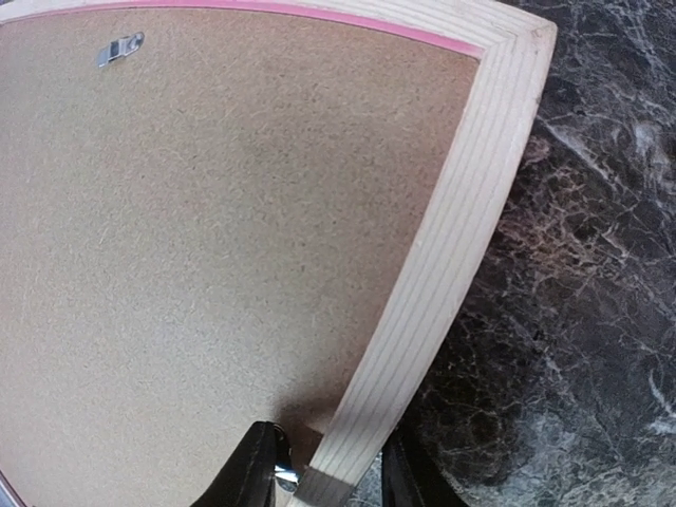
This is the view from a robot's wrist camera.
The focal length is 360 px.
Depth comparison between the spot at pixel (485, 277) and the spot at pixel (112, 265): which is farther? Probably the spot at pixel (112, 265).
Depth of the spot at pixel (166, 392) from the viewer? Depth: 10.6 centimeters.
the depth at the spot at pixel (217, 44)? That's 9.6 centimeters.
The spot at pixel (267, 143): less than 6 centimeters from camera? Reply YES or NO. NO.
please estimate depth for the spot at pixel (393, 412) Its depth is about 8.1 centimeters.
